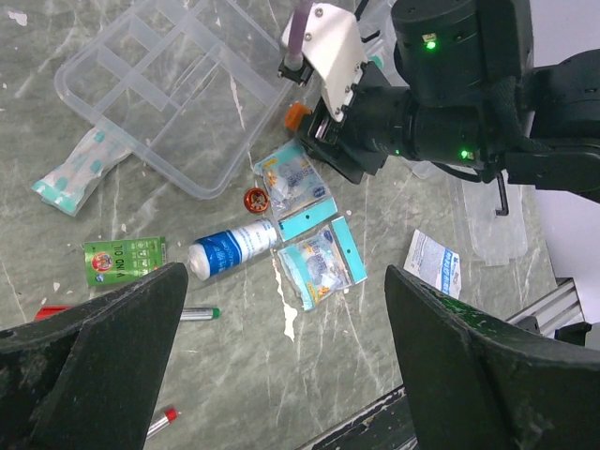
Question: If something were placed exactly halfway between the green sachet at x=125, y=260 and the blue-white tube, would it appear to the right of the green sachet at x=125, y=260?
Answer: yes

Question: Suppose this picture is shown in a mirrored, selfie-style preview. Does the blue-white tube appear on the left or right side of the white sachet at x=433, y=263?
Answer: right

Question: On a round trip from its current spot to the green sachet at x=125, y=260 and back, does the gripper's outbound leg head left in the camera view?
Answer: yes

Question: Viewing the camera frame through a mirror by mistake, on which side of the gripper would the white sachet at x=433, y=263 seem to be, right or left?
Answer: left

